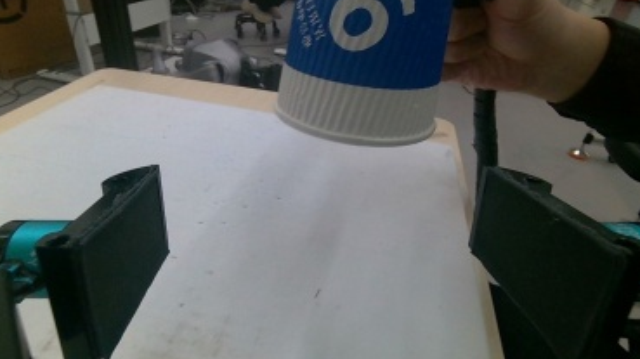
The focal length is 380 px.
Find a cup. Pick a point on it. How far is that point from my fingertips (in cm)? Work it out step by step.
Where the fingertips would meet: at (316, 205), depth ≈ 11.4 cm
Cup: at (366, 51), depth ≈ 14.4 cm
Ahead = object depth - fingertip depth = 14.4 - 11.4 = 3.0 cm
Right of the fingertips ≈ 2.2 cm
Down from the fingertips ≈ -5.7 cm
Distance = √(ahead² + right² + down²) = √(3.0² + 2.2² + (-5.7)²) = 6.8 cm
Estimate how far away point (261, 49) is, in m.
2.85
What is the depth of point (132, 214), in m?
0.08
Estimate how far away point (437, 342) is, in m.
0.24
